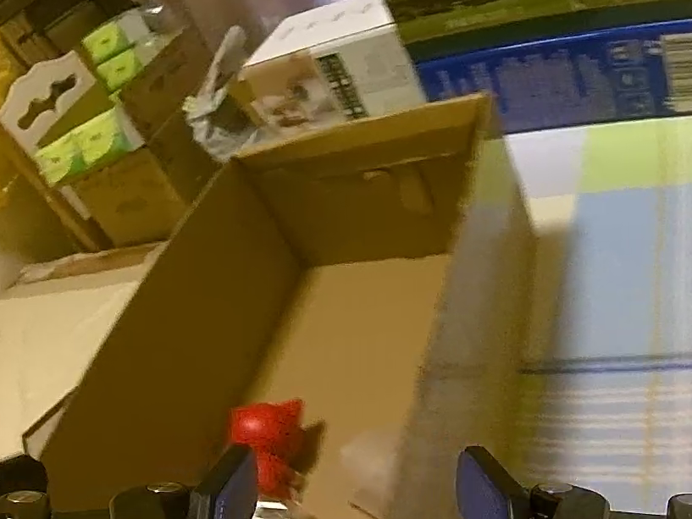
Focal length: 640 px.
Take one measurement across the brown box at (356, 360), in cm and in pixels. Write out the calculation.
Physical size ≈ 24.3 cm
Opposite edges: (111, 332), (515, 379)
Size in the image = √((515 − 111)² + (379 − 332)²) = 407 px
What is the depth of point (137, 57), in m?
1.37
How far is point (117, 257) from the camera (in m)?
1.44
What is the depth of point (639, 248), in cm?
41.7
